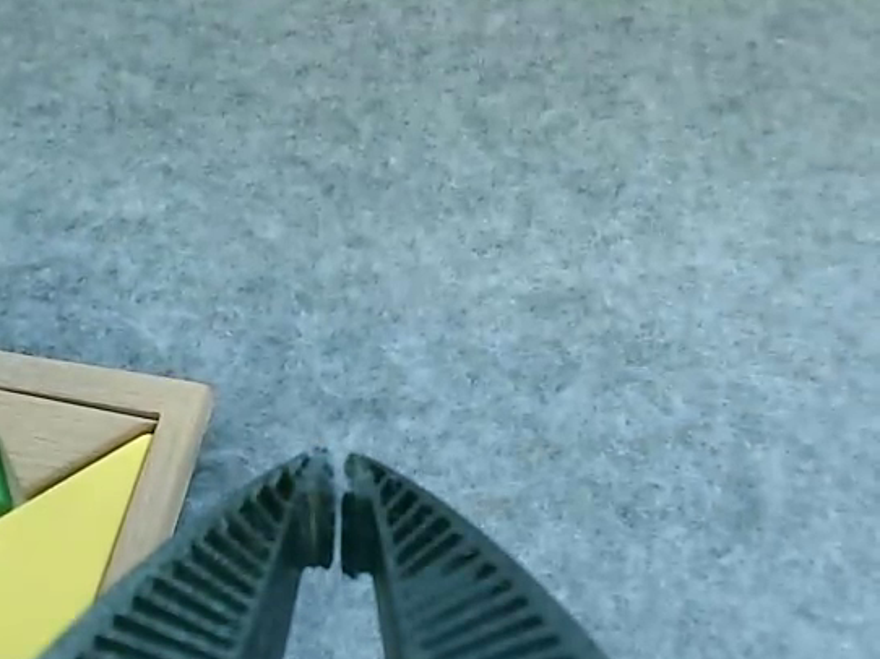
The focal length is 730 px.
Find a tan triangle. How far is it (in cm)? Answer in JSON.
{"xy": [47, 439], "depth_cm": 17.9}
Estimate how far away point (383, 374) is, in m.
0.20
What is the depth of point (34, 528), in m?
0.17
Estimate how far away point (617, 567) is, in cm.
17.2
